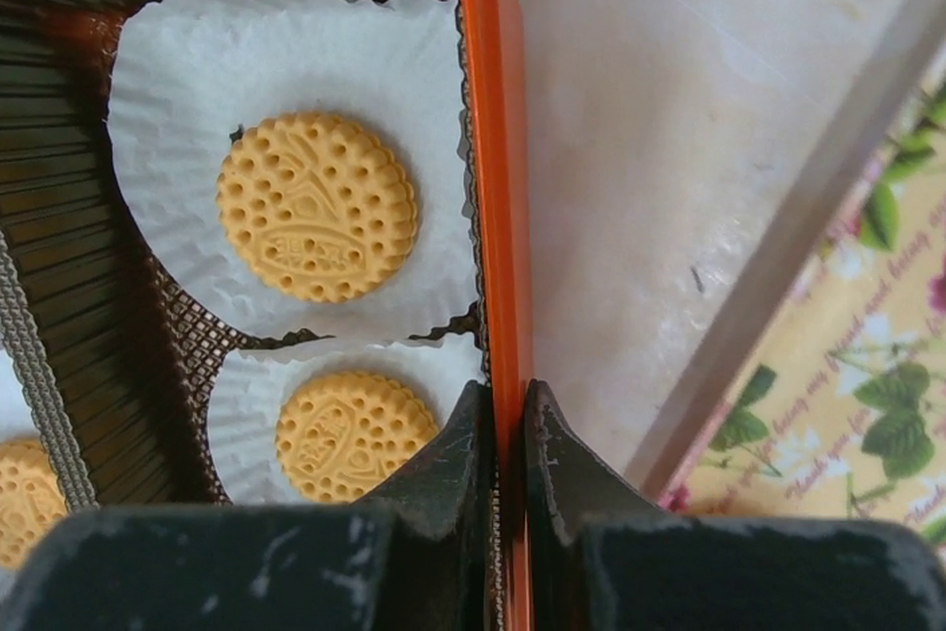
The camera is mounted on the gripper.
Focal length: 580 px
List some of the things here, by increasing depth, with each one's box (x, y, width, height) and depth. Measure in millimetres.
round biscuit: [217, 113, 201, 190]; 141 mm
round biscuit: [276, 371, 162, 133]; 161 mm
white paper liner: [208, 335, 276, 170]; 165 mm

